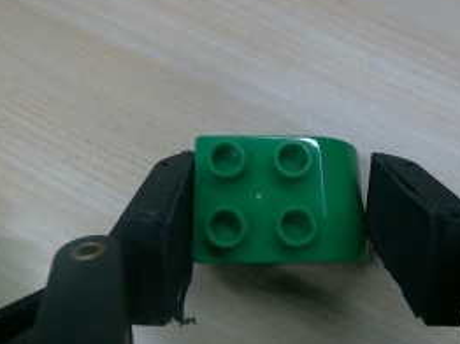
What's the grasp width for the green brick at (278, 200)? Answer: 2.8 cm.
Measure longest side of the green brick at (278, 200). Answer: 3.9 cm.
